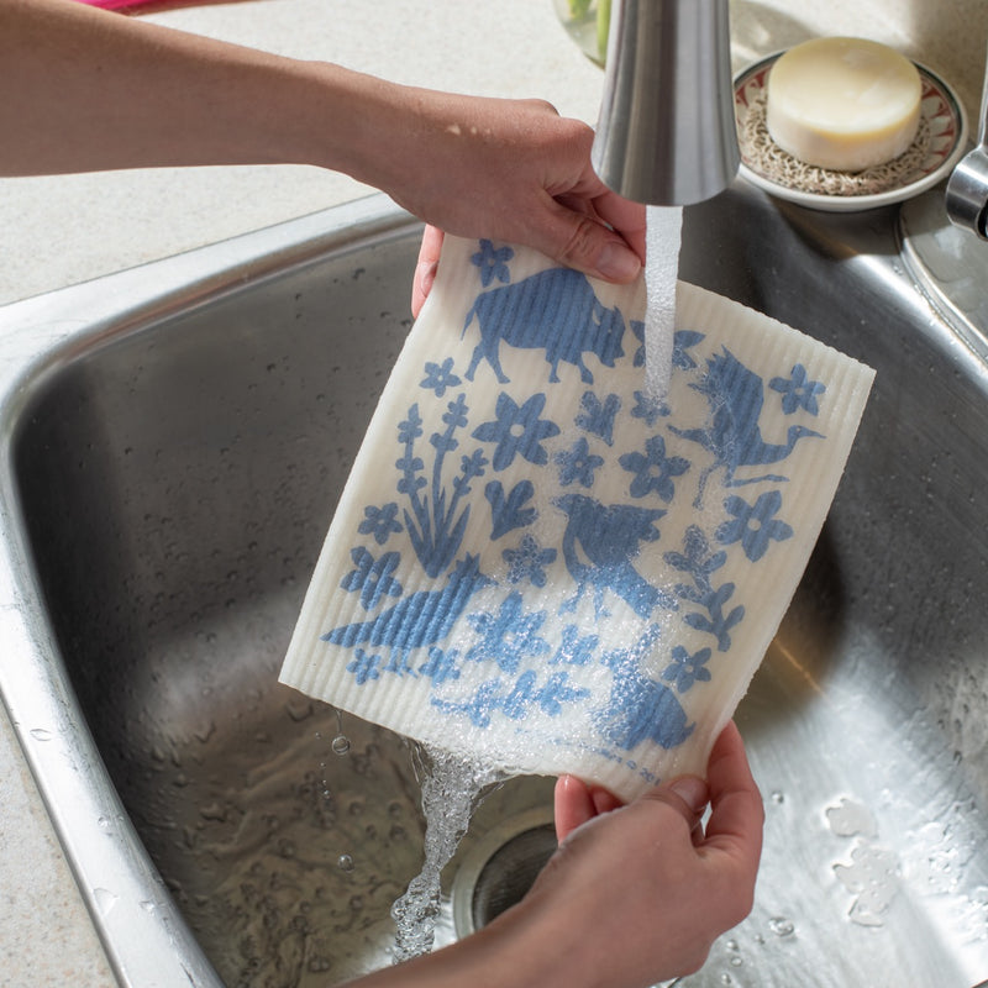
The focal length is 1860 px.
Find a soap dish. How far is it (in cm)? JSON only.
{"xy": [847, 185], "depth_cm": 85.4}
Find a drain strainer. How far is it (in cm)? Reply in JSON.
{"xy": [500, 868], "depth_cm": 89.0}
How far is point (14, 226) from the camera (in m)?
0.931
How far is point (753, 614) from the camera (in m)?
0.696
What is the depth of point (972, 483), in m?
0.835
